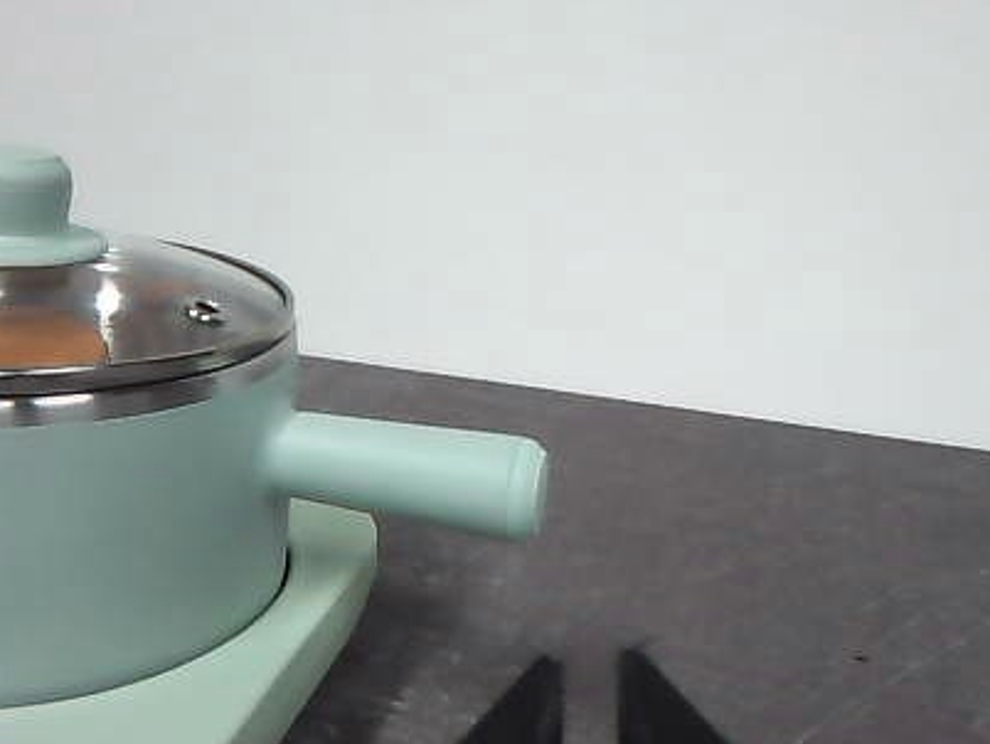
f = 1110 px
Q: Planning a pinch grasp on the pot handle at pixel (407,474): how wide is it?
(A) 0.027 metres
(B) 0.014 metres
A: (A) 0.027 metres
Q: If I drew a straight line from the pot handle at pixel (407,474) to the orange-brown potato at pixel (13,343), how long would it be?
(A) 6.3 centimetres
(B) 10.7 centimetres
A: (B) 10.7 centimetres
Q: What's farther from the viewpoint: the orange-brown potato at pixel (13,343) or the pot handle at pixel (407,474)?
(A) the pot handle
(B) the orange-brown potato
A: (A) the pot handle
